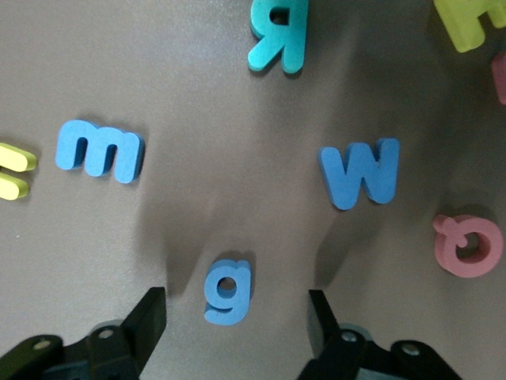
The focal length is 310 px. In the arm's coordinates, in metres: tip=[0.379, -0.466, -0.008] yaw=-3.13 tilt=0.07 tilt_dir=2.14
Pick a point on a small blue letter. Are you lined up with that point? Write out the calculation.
Small blue letter: pixel (227, 306)
Going straight down, the gripper lands at: (236, 309)
Gap right in the image ≈ -0.005 m
Gap up in the image ≈ 0.005 m
Image right, in the arm's axes = (cos(yaw), sin(yaw)) = (cos(-3.13), sin(-3.13)) = (-1.000, -0.012)
Image up, in the arm's axes = (-sin(yaw), cos(yaw)) = (0.012, -1.000)
Move = gap right × image right + gap up × image up = -0.005 × (-1.000, -0.012) + 0.005 × (0.012, -1.000) = (0.005, -0.005) m
New position = tip + move = (0.379, -0.466) + (0.005, -0.005) = (0.384, -0.471) m
Distance to move = √(0.005² + (-0.005)²) = 0.007 m
Lined up (within 0.02 m)? 0.007 < 0.02, so yes
